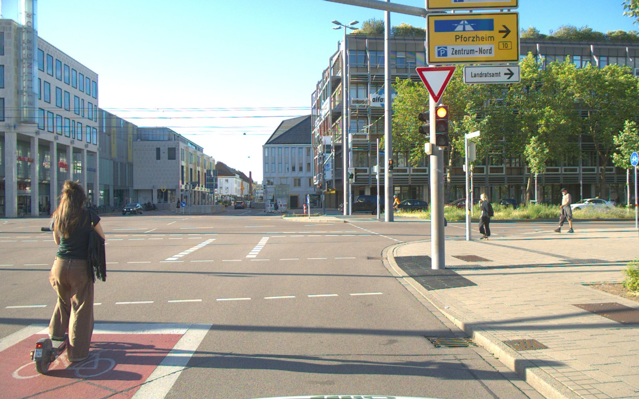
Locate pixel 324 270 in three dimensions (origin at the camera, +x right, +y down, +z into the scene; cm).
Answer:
(-1, 147, 1115)

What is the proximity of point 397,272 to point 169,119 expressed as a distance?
93.1 feet

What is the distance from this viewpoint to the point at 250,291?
339 inches

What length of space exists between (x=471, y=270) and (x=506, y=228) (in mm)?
15025

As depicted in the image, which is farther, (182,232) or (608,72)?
(608,72)

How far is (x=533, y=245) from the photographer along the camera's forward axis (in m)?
15.6

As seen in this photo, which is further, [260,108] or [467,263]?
[260,108]

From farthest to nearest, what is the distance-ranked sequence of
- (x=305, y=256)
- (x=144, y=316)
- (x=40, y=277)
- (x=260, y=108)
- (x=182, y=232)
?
(x=260, y=108), (x=182, y=232), (x=305, y=256), (x=40, y=277), (x=144, y=316)

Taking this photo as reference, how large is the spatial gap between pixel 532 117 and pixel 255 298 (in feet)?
175

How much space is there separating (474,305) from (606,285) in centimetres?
280

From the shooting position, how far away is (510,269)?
10.7 metres

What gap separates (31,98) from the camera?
61252 mm

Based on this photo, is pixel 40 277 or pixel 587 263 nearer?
pixel 40 277

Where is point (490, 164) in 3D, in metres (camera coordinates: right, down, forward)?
(20.89, -3.78, 67.86)

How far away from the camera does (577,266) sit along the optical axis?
1076cm

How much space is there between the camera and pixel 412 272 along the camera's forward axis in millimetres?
10919

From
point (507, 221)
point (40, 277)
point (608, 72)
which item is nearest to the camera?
point (40, 277)

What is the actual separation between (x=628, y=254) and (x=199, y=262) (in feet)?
33.4

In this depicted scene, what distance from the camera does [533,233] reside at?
21021 millimetres

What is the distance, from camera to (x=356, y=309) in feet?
24.2

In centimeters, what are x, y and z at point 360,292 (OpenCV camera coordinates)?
(58, 149, 872)

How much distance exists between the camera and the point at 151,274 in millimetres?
10360

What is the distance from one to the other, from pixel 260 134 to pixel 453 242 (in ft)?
73.0
